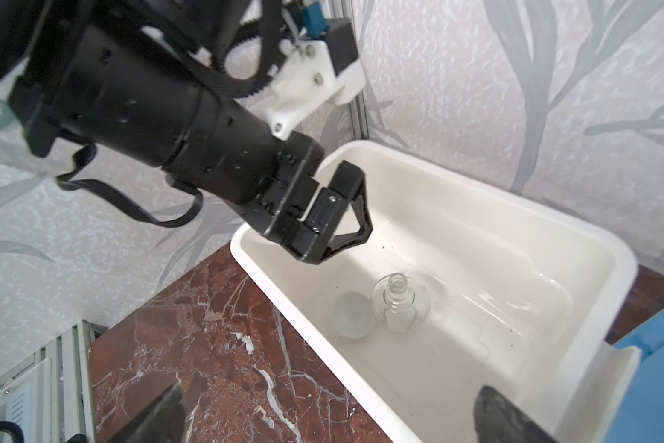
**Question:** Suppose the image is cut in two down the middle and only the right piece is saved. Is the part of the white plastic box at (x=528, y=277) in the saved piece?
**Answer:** yes

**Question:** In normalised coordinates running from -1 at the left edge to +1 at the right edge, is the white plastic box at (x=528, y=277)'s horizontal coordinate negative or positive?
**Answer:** positive

